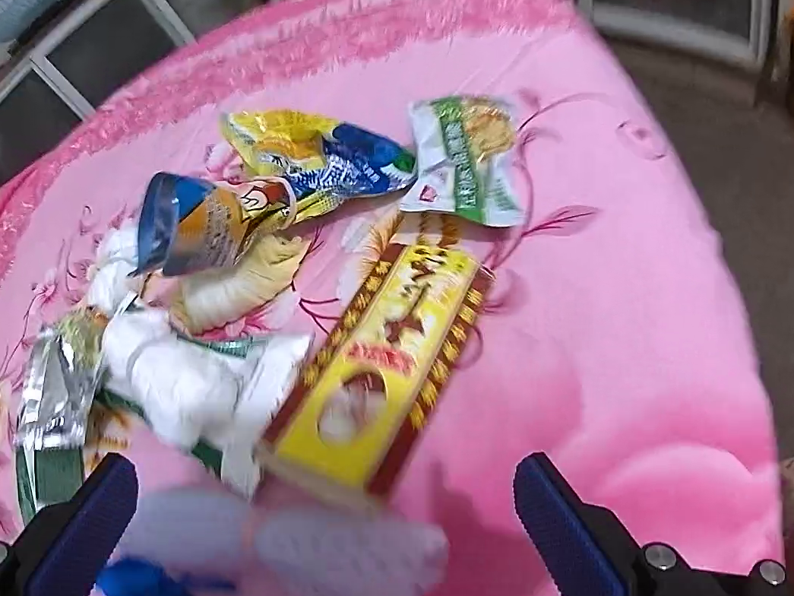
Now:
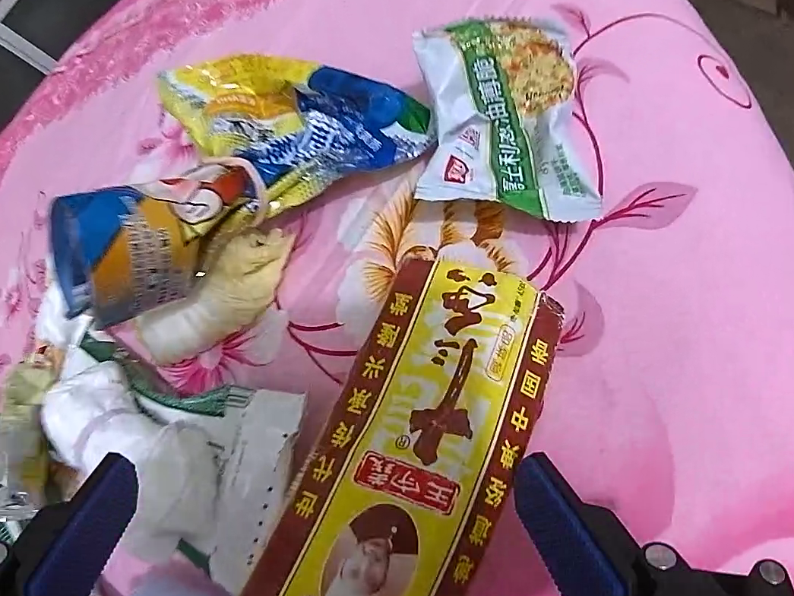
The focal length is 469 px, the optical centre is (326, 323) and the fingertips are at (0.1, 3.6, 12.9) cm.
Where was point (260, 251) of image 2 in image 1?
[285, 247]
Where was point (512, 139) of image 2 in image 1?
[470, 177]
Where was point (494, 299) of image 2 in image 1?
[444, 263]
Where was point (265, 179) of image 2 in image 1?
[296, 194]
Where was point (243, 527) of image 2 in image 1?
[253, 428]
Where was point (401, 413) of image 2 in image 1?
[377, 319]
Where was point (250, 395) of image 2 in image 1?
[269, 339]
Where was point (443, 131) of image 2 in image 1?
[421, 170]
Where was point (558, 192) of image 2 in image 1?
[496, 209]
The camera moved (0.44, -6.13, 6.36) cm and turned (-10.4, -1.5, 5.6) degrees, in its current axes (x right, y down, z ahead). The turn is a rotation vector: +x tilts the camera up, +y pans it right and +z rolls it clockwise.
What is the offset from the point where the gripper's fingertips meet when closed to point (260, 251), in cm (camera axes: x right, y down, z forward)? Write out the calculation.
Match in image 1: (285, 247)
Lens distortion: small
Without the rotation = (285, 247) rotated by (10.4, 1.5, -5.6) degrees = (284, 160)
Parallax in y = 160 − 251 = -91 px
Pixels from centre = 160 − 323 = -163 px
Depth = (focal length × move down − pixels from centre × move ahead) / parallax = (469 × (-6.13) − (-163) × 6.36) / (-91) = (-2874.97 − (-1036.68)) / (-91) = -1838.29 / (-91) = 20.2 cm
Right of the camera = (x − centre x) × depth / focal length = (260 − 326) × 20.2 / 469 = -2.8 cm
Down from the camera = (y − centre y) × depth / focal length = (251 − 323) × 20.2 / 469 = -3.1 cm
From the fingertips = (right, down, depth) − fingertips = (-2.8, -3.1, 20.2) − (0.1, 3.6, 12.9) = (-2.9, -6.7, 7.3) cm
Would closing now pinch that exact spot? no
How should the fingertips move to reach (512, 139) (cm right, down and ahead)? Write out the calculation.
Match in image 1: (470, 177)
Lens distortion: large, but it mostly cancels out here
Without the rotation = (470, 177) rotated by (10.4, 1.5, -5.6) degrees = (475, 59)
Parallax in y = 59 − 139 = -80 px
Pixels from centre = 59 − 323 = -264 px
Depth = (focal length × move down − pixels from centre × move ahead) / parallax = (469 × (-6.13) − (-264) × 6.36) / (-80) = (-2874.97 − (-1679.04)) / (-80) = -1195.93 / (-80) = 14.9 cm
Right of the camera ≈ 6.7 cm
Down from the camera ≈ -6.6 cm
From the fingertips = (right, down, depth) − fingertips = (6.7, -6.6, 14.9) − (0.1, 3.6, 12.9) = (6.6, -10.2, 2.0) cm
Would closing now pinch that exact spot? no
